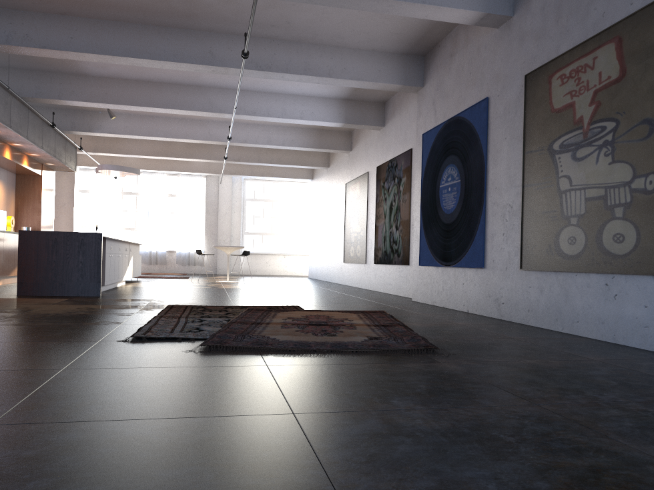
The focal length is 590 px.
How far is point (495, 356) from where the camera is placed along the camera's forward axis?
13.1 feet

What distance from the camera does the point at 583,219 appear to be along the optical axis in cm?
526

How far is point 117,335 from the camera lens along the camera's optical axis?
4670mm

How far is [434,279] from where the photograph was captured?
28.8 feet

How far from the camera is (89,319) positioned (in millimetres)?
5845

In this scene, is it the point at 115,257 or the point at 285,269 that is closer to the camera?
the point at 115,257

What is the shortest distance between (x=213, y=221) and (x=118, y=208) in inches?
137

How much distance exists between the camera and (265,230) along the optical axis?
23.6 meters

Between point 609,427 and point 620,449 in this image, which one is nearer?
point 620,449

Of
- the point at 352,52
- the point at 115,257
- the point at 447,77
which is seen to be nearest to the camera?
the point at 447,77

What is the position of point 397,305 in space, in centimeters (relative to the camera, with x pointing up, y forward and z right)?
(-88, 851, 102)

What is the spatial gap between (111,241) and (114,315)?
4821 mm

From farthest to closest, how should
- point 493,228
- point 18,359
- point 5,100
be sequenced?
point 5,100
point 493,228
point 18,359

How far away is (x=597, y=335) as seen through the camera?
5.02 meters

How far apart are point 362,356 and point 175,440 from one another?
2.00m

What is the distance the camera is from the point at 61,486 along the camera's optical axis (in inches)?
63.4

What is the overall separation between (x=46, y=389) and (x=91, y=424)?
698 millimetres

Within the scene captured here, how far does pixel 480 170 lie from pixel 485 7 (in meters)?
1.88

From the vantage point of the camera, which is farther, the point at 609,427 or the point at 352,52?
the point at 352,52

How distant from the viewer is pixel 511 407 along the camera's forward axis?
255 centimetres

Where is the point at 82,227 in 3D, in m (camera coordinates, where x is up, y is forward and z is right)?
(0.63, 22.09, -8.94)

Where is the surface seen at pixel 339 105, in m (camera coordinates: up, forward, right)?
(2.87, 12.24, 0.26)

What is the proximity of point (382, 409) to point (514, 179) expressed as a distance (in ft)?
15.4
